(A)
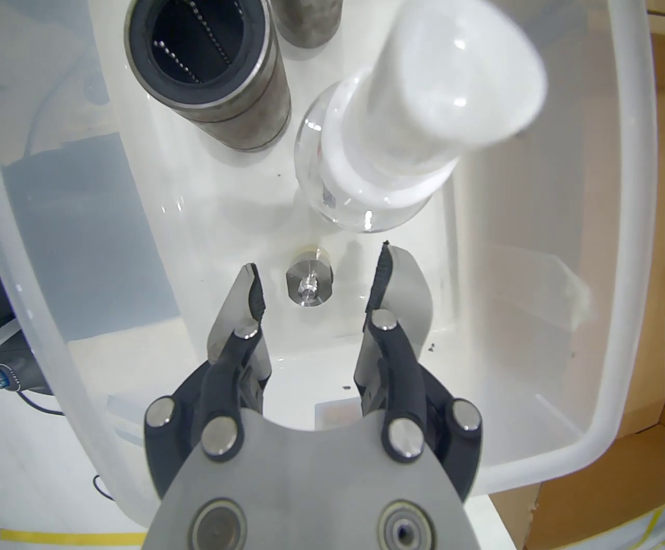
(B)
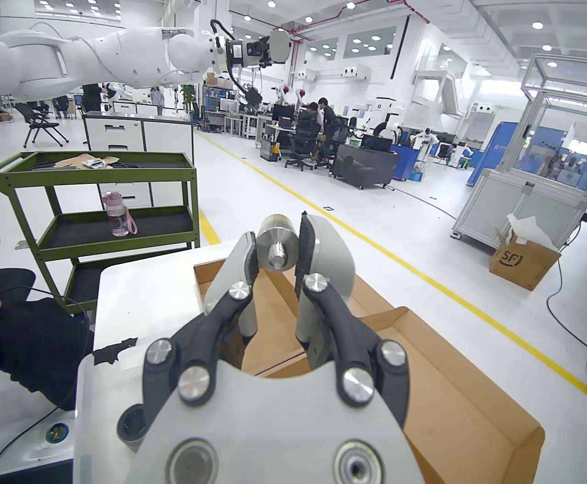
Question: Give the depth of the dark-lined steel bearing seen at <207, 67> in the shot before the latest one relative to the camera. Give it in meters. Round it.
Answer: 0.11 m

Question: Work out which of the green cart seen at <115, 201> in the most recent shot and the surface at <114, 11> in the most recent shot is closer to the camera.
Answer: The green cart seen at <115, 201> in the most recent shot

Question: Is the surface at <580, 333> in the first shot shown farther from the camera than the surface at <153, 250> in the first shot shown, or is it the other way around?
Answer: The surface at <153, 250> in the first shot shown

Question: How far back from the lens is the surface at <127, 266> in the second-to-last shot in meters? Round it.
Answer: 0.16 m

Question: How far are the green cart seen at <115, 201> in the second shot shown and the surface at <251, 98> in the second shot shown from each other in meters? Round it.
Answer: 0.84 m

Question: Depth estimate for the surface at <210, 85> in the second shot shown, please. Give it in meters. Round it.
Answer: 5.30 m

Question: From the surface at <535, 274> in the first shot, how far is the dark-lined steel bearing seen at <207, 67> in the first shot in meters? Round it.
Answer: 0.17 m

